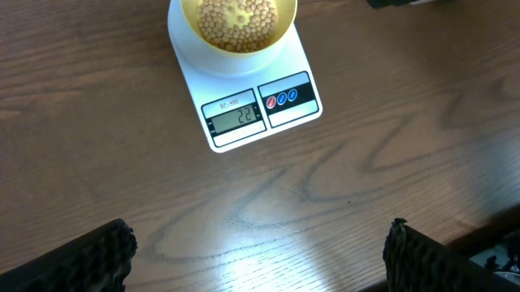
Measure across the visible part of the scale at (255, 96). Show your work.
Actual size ≈ 15.0 cm
Edge pixels: (186, 80), (299, 39)
Apparent size = √((299 − 186)² + (80 − 39)²) = 120 px
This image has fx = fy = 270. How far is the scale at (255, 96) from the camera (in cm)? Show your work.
Depth = focal length × actual size / apparent size = 270 × 15.0 / 120 = 33.8 cm
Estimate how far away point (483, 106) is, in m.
0.388
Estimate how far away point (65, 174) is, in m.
0.317
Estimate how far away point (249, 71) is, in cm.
31.4
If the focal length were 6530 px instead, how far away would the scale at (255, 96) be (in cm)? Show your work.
Depth = focal length × actual size / apparent size = 6530 × 15.0 / 120 = 816.2 cm
